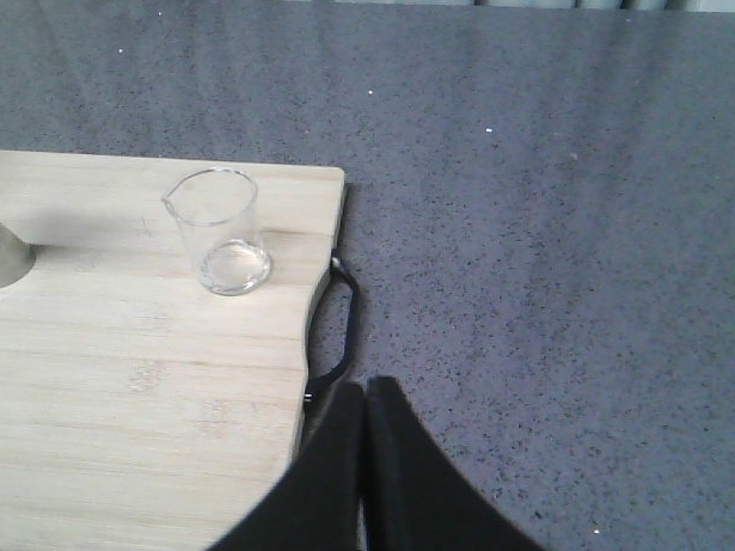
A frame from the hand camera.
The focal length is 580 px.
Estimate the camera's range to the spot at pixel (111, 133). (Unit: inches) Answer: 19.5 in
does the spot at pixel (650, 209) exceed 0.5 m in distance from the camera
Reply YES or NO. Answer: NO
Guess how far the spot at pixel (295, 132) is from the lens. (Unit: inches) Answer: 19.5 in
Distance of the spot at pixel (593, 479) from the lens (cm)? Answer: 28.8 cm
